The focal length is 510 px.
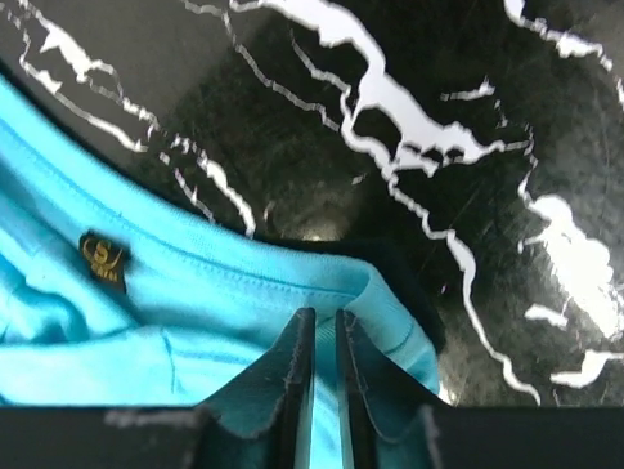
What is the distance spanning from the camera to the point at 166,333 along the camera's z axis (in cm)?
16.4

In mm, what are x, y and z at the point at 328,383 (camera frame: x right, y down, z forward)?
(5, 48, 159)

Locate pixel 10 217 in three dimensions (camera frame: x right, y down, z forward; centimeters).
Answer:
(-9.4, -0.5, 16.0)

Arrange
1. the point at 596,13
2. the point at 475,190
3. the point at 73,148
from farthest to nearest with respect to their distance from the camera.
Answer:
the point at 73,148 > the point at 475,190 > the point at 596,13

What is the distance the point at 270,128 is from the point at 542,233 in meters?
0.076

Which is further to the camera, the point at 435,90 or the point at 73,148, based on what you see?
the point at 73,148

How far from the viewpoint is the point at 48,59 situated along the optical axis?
0.147m

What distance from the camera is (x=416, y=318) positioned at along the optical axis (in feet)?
0.478

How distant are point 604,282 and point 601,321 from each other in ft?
0.038

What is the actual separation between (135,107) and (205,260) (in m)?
0.048

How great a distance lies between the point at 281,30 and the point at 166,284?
0.085m

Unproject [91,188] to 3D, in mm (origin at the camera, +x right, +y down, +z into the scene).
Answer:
(-67, -14, 156)

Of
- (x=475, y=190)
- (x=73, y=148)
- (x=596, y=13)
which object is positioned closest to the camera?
(x=596, y=13)

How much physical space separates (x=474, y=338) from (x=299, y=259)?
5.5cm

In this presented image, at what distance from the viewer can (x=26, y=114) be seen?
0.502 ft

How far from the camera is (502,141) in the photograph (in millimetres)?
121

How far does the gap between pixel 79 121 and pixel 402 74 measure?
9.6 cm

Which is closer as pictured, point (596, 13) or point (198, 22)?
point (596, 13)

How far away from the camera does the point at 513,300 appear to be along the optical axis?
0.444ft

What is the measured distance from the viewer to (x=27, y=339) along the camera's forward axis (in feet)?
0.576

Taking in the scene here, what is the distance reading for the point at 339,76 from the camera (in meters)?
0.126

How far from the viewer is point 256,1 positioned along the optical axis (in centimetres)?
12.5

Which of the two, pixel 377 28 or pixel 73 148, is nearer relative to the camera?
pixel 377 28
